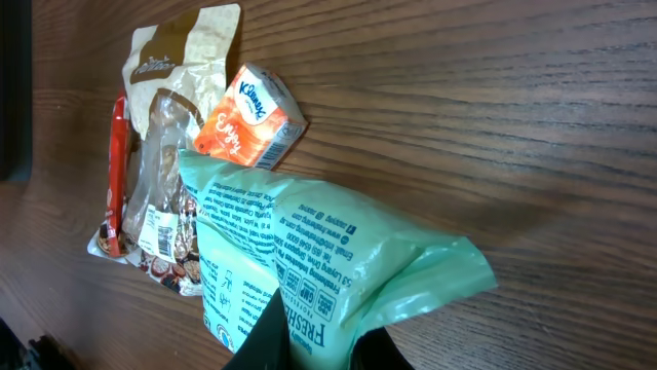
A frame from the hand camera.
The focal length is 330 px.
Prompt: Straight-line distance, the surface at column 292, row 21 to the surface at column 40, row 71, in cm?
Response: 45.9 cm

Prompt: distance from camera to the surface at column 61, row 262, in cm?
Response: 45.1 cm

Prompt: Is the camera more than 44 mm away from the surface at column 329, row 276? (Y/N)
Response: Y

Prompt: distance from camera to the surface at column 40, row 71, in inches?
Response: 18.4 in

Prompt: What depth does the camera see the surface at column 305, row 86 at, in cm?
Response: 21.6 cm

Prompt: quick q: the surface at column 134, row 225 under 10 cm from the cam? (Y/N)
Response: N

